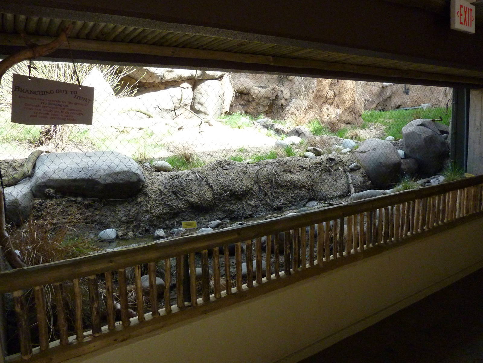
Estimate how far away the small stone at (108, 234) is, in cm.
399.5
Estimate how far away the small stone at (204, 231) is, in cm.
470.0
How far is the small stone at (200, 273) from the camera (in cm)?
268.0
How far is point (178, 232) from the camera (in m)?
4.06
